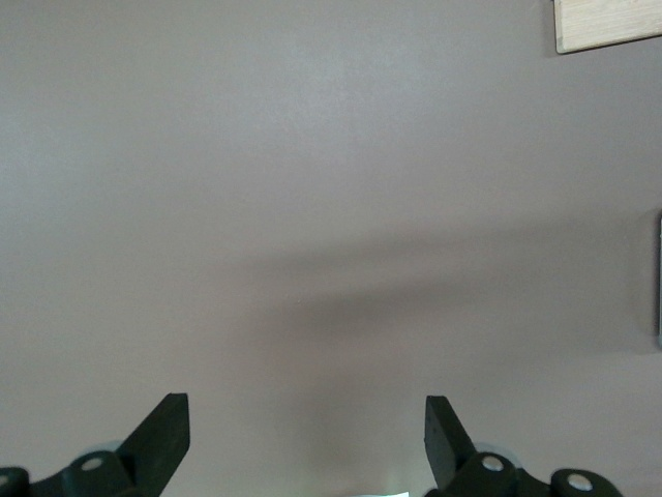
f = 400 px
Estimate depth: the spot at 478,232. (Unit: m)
The camera is 0.526 m from the spot at 478,232.
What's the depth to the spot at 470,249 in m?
Maybe 0.532 m.
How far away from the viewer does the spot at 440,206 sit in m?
The spot at 440,206 sits about 0.520 m away.
